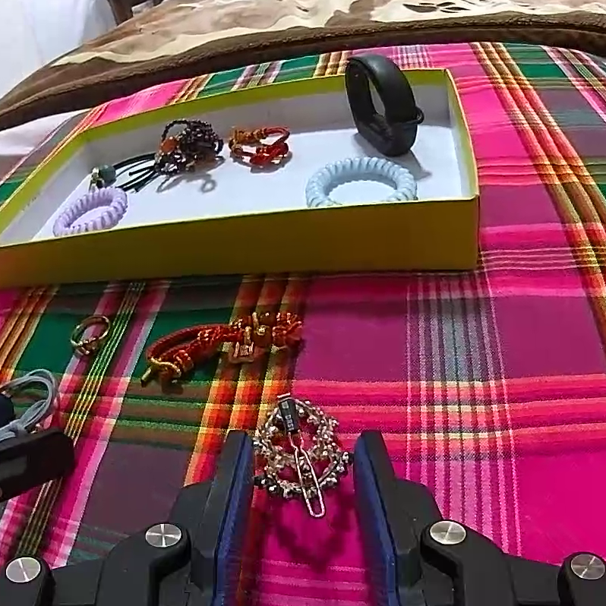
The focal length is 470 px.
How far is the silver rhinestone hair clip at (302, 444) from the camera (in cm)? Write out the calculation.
True size ≈ 2.8 cm
Opposite edges: (275, 495), (322, 410)
Size in the image = √((322 - 275)² + (495 - 410)²) = 97 px
Distance = focal length · true size / size in the image = 470 · 2.8 / 97 = 13.6 cm
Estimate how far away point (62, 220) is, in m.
0.27
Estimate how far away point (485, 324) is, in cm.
15.9
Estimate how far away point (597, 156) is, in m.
0.21
